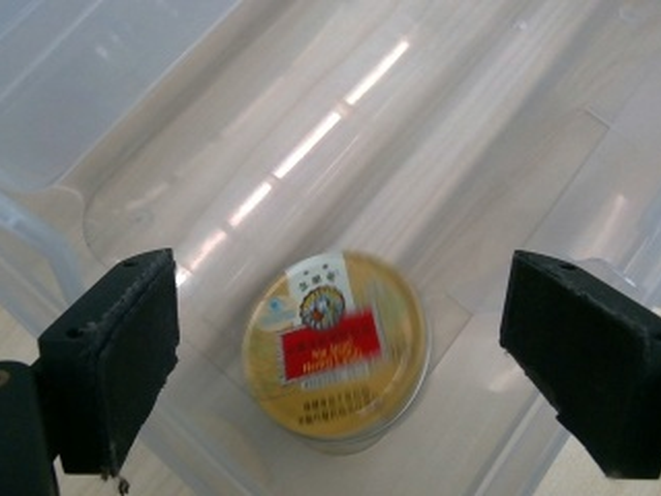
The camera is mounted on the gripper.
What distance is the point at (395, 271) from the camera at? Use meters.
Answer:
Looks like 0.191 meters.
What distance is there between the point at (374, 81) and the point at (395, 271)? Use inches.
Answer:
I'd say 4.1 inches.
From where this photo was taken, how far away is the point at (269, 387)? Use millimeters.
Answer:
Looks like 178 millimeters.
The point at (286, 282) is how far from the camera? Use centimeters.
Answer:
About 19.0 centimeters.
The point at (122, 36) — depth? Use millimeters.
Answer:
Approximately 226 millimeters.
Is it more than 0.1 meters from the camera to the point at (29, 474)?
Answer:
No
